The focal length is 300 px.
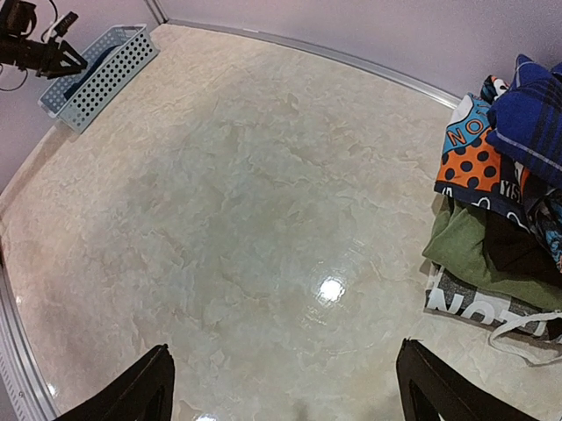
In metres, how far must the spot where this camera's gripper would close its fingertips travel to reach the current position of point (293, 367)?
0.203

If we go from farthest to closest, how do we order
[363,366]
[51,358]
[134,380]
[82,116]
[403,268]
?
[82,116] → [51,358] → [403,268] → [363,366] → [134,380]

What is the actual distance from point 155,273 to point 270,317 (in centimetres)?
16.0

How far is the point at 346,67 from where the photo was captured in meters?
0.435

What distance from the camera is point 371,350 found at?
259 mm

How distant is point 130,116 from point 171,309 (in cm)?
39.6

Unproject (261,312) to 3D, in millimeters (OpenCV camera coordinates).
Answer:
(-22, 108, 301)

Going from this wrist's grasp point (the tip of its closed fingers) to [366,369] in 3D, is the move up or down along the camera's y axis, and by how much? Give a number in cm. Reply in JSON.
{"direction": "down", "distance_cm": 10.1}

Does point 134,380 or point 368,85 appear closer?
point 134,380

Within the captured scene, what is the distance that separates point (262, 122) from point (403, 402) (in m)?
0.394

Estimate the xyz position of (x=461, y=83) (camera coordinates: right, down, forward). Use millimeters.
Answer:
(258, -182, 353)

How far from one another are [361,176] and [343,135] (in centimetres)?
6.7

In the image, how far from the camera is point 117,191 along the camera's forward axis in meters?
0.432

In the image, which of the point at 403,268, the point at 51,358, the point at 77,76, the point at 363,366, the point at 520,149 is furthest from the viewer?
the point at 77,76

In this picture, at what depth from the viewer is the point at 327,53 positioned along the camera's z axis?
464mm

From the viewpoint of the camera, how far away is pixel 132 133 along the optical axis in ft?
1.604

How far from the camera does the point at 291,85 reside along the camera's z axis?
1.454ft

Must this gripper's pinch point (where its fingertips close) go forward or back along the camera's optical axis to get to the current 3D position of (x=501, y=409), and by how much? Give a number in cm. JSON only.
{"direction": "back", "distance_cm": 4.7}

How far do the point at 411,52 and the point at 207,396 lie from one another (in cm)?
52.1

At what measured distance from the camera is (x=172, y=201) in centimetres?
39.3

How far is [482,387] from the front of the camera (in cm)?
21.1

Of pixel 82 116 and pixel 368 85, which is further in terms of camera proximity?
pixel 82 116

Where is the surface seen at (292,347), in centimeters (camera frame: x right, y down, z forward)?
(1.0, 13.8, 27.7)

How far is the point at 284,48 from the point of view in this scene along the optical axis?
49.5 cm

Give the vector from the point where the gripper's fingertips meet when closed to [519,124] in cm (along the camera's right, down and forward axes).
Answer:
(16.1, -11.1, 6.2)

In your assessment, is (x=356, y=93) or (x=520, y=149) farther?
(x=356, y=93)

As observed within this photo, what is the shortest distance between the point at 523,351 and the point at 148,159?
56.2cm
